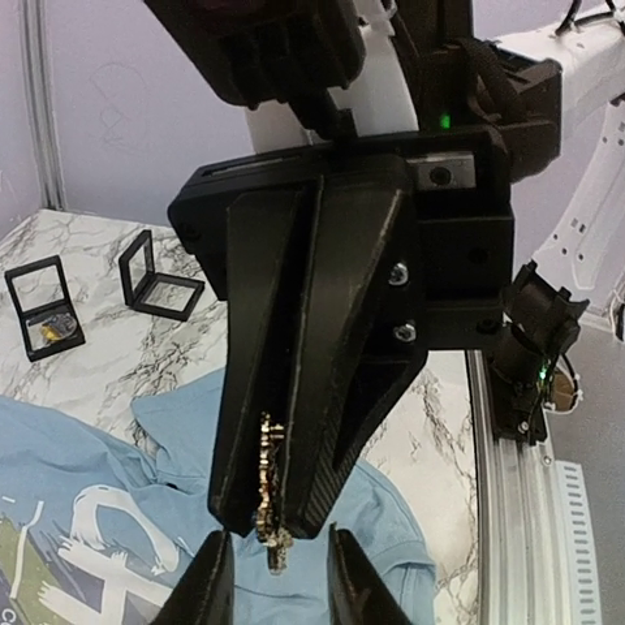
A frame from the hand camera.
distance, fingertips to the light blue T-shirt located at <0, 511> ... 34 cm
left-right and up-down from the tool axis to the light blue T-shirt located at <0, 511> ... left: 24 cm / down: 19 cm
